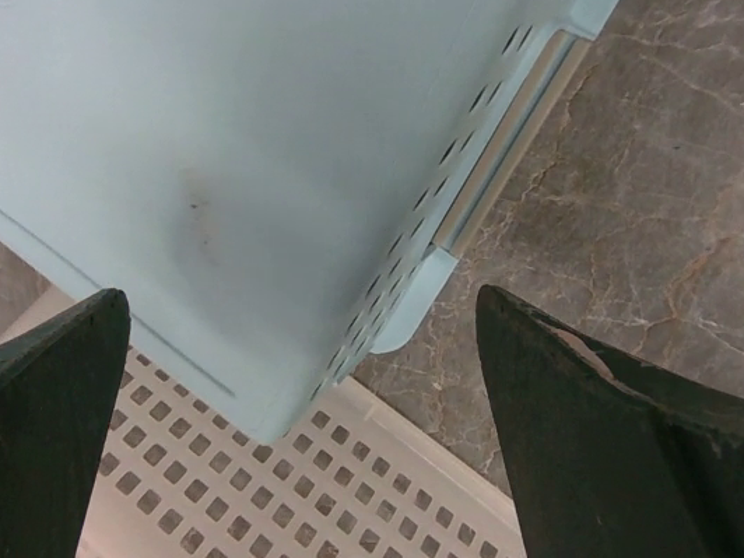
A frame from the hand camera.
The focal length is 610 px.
[request] how far do I still have to push forward to be even with the large container at 217,81
(in inches)
[reply] 1.5 inches
[request] Exercise: find the lateral displacement from the fingertips to the large container at 217,81. (in inches)
[reply] left by 0.8 inches
